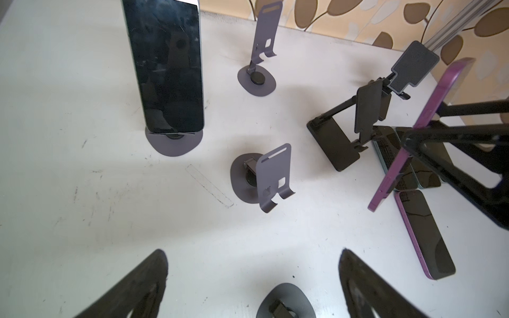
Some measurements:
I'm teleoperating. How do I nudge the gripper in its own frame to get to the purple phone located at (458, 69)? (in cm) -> 14.3 centimeters right, then 8.4 centimeters up, then 7.2 centimeters forward
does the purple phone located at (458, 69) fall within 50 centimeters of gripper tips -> yep
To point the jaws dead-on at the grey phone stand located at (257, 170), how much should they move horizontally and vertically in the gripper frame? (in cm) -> 0.6 centimeters right, then 2.0 centimeters down
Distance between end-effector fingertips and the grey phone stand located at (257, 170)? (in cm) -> 12.5 centimeters
